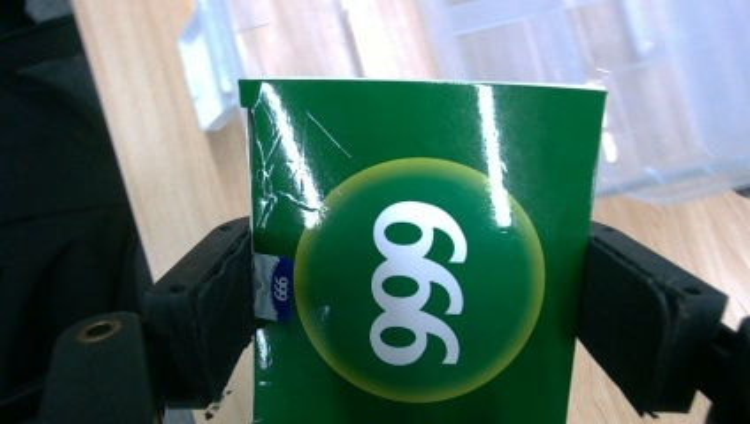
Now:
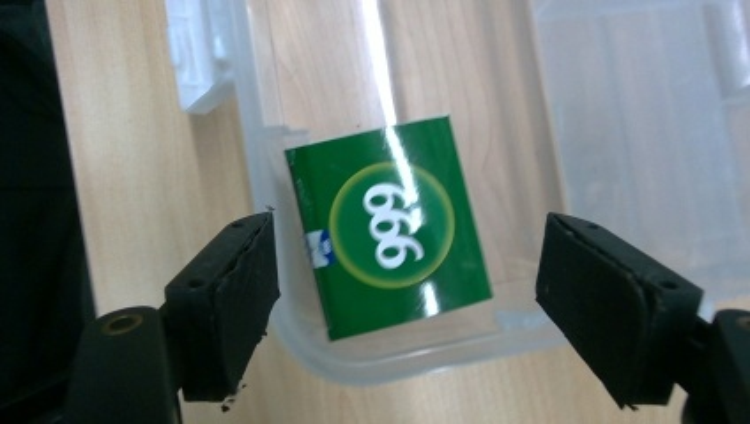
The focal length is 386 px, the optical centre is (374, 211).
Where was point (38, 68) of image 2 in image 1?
[84, 110]
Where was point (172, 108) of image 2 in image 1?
[192, 129]
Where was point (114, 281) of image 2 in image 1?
[165, 264]
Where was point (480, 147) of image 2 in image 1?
hidden
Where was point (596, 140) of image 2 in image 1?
hidden
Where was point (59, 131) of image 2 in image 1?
[106, 157]
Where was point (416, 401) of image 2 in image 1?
hidden
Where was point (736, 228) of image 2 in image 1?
[657, 171]
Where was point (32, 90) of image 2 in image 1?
[83, 128]
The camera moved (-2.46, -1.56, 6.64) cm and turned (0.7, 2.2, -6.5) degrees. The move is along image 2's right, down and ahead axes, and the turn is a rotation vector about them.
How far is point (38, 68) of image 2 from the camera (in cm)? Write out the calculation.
In image 1: (84, 110)
Lens distortion: small
Corrected for the turn = (84, 110) rotated by (-0.7, -2.2, 6.5) degrees = (75, 78)
Parallax in x = 75 − 38 = 37 px
Pixels from centre = 75 − 374 = -299 px
Depth = (focal length × move right − pixels from centre × move ahead) / parallax = (386 × (-2.46) − (-299) × 6.64) / 37 = (-949.56 − (-1985.36)) / 37 = 1035.8 / 37 = 28.0 cm
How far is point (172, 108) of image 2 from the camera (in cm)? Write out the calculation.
In image 1: (192, 129)
Lens distortion: small
Corrected for the turn = (192, 129) rotated by (-0.7, -2.2, 6.5) degrees = (185, 111)
Parallax in x = 185 − 172 = 13 px
Pixels from centre = 185 − 374 = -189 px
Depth = (focal length × move right − pixels from centre × move ahead) / parallax = (386 × (-2.46) − (-189) × 6.64) / 13 = (-949.56 − (-1254.96)) / 13 = 305.4 / 13 = 23.5 cm
